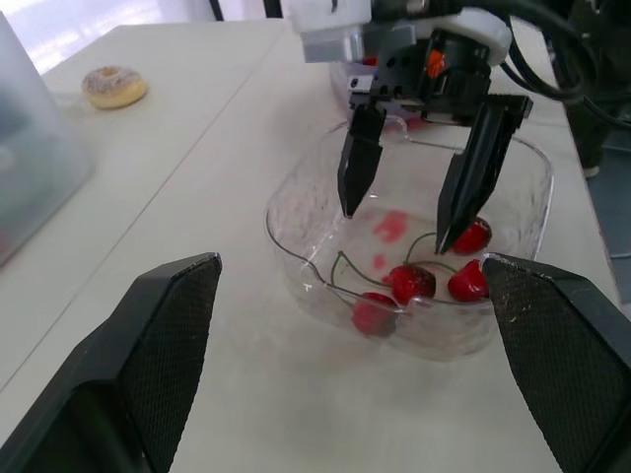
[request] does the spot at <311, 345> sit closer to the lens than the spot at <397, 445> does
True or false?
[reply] false
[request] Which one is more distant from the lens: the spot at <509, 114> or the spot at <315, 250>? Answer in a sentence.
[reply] The spot at <315, 250> lies farther out.
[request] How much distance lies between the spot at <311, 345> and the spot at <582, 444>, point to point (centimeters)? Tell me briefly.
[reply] Just about 18.8 cm.
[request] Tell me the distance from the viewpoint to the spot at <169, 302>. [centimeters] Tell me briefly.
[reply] Depth: 7.0 cm.
